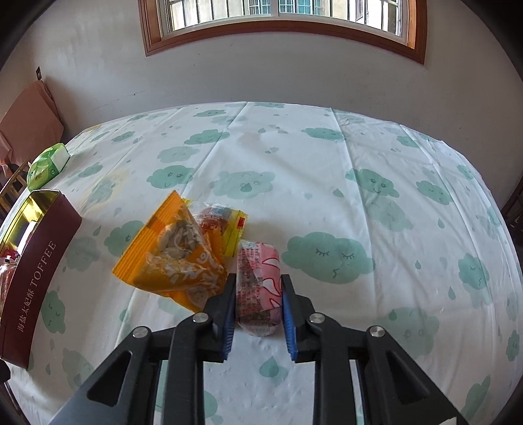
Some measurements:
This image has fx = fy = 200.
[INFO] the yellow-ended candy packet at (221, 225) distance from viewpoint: 0.14 metres
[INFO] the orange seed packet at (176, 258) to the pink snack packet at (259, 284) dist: 0.05 metres
